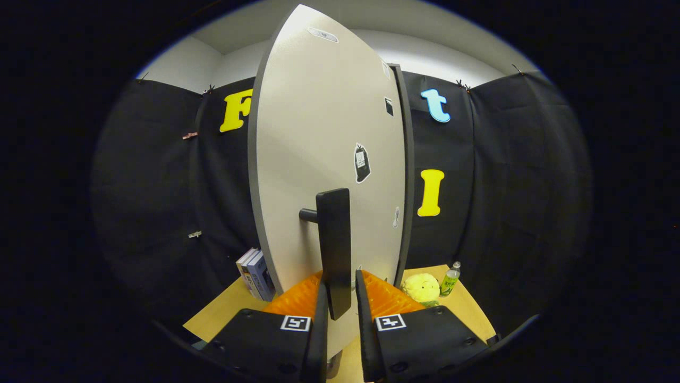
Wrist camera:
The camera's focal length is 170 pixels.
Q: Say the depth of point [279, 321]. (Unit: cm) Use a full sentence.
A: From where the picture was taken, point [279, 321] is about 6.1 cm away.
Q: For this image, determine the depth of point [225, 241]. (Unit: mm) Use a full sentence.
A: The camera is separated from point [225, 241] by 815 mm.
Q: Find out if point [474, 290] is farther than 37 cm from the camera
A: Yes
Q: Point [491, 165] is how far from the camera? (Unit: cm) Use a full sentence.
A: Point [491, 165] lies at roughly 70.0 cm from the camera.
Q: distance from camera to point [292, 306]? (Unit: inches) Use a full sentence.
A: Looking through the camera, point [292, 306] is about 3.3 in away.
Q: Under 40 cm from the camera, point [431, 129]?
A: No
